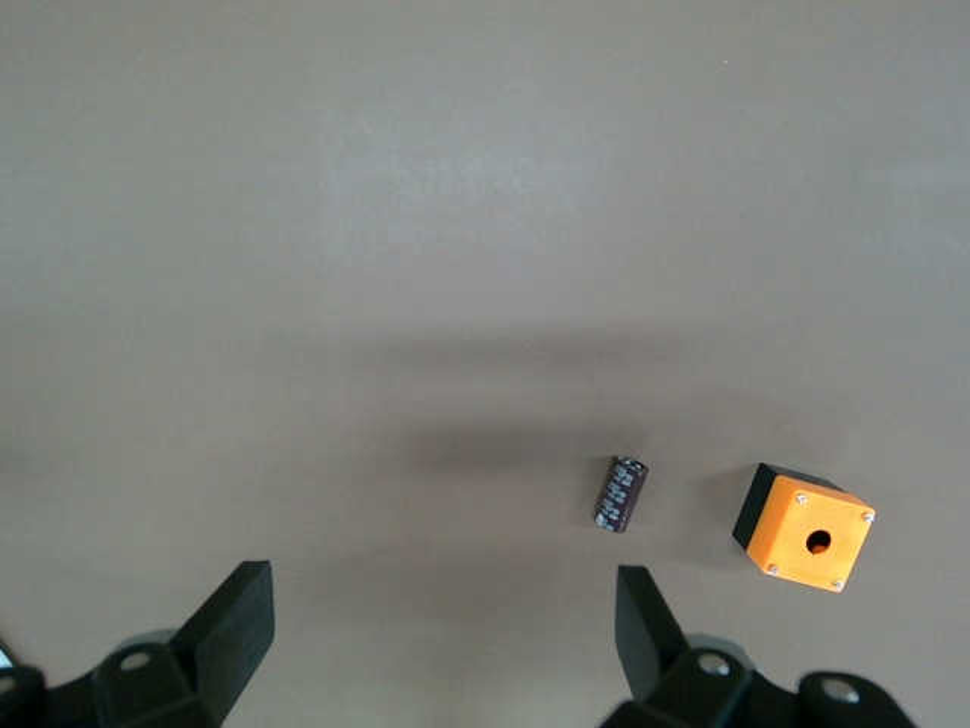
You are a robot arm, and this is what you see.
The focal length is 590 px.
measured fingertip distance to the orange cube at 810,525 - 42.0 centimeters
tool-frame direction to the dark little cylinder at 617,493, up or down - down
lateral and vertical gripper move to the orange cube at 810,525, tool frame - 27.6 centimeters to the right / 10.6 centimeters down
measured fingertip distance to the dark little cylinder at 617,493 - 36.6 centimeters
